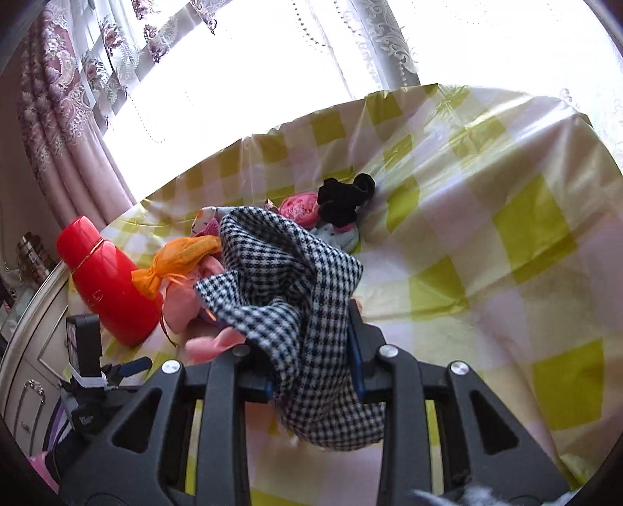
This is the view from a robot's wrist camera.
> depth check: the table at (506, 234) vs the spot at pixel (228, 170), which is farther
The spot at pixel (228, 170)
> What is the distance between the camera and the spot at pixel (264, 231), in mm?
122 millimetres
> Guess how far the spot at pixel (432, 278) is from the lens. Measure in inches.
8.2 inches
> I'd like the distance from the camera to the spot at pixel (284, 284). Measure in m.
0.114 metres
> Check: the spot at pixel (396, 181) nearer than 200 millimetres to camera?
No
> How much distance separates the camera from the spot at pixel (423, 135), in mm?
265 millimetres
